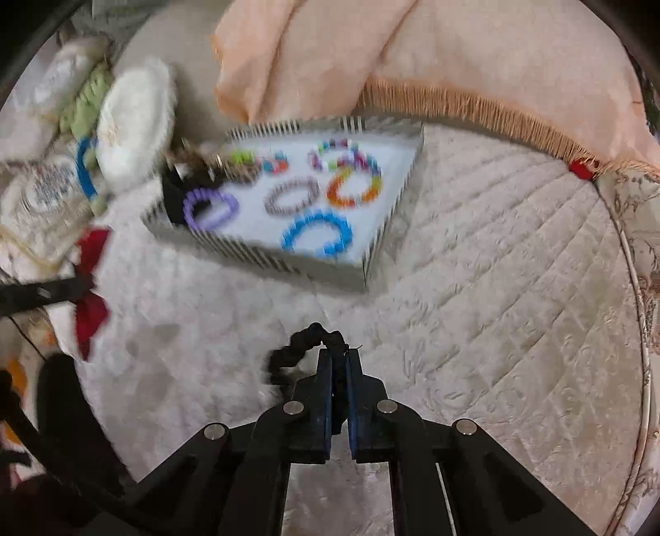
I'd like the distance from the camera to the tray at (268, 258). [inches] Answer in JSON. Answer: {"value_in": 7.7}
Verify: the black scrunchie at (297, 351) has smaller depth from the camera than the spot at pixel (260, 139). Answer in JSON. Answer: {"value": true}
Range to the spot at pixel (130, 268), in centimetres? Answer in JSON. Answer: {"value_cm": 28.1}
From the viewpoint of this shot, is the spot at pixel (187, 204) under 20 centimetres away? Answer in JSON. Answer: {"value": false}
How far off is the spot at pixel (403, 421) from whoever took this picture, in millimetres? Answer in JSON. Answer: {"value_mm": 70}
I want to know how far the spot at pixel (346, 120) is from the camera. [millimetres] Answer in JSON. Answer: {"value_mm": 281}
